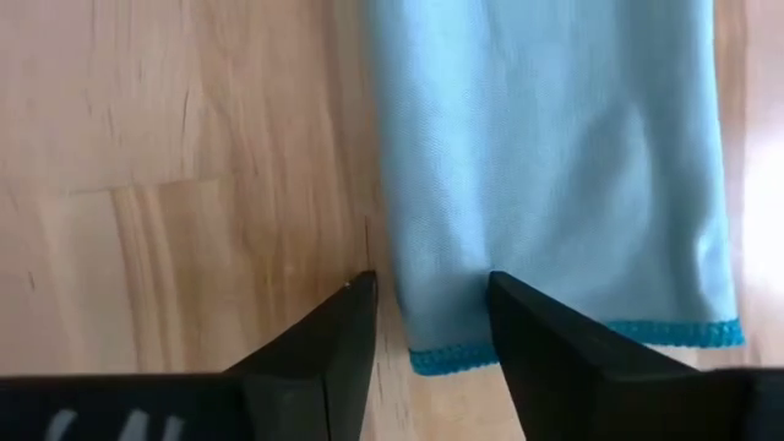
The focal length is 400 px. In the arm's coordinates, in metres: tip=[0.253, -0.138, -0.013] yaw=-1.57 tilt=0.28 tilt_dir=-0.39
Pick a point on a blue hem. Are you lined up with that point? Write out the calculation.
Blue hem: at (456, 359)
Where the gripper would land: (437, 291)
Offset right in the image: about 0.005 m
Offset up in the image: about -0.018 m
Image right, in the arm's axes = (cos(yaw), sin(yaw)) = (cos(-1.57), sin(-1.57)) = (0.001, -1.000)
Image up, in the arm's axes = (-sin(yaw), cos(yaw)) = (1.000, 0.001)
Move = offset right * image right + offset up * image up = 0.005 * (0.001, -1.000) + (-0.018) * (1.000, 0.001) = (-0.018, -0.005) m
New position = tip + move = (0.253, -0.138) + (-0.018, -0.005) = (0.235, -0.143) m
Distance to move = sqrt((-0.018)^2 + (-0.005)^2) = 0.019 m
Lined up (within 0.02 m)? 0.019 < 0.02, so yes
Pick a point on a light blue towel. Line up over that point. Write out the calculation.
Light blue towel: at (554, 178)
Where the gripper would land: (437, 291)
Offset right in the image: about 0.032 m
Offset up in the image: about 0.031 m
Image right, in the arm's axes = (cos(yaw), sin(yaw)) = (cos(-1.57), sin(-1.57)) = (0.001, -1.000)
Image up, in the arm's axes = (-sin(yaw), cos(yaw)) = (1.000, 0.001)
Move = offset right * image right + offset up * image up = 0.032 * (0.001, -1.000) + 0.031 * (1.000, 0.001) = (0.031, -0.032) m
New position = tip + move = (0.253, -0.138) + (0.031, -0.032) = (0.284, -0.170) m
Distance to move = sqrt(0.031^2 + (-0.032)^2) = 0.045 m
Lined up to begin with (within 0.02 m)? 0.045 >= 0.02, so no
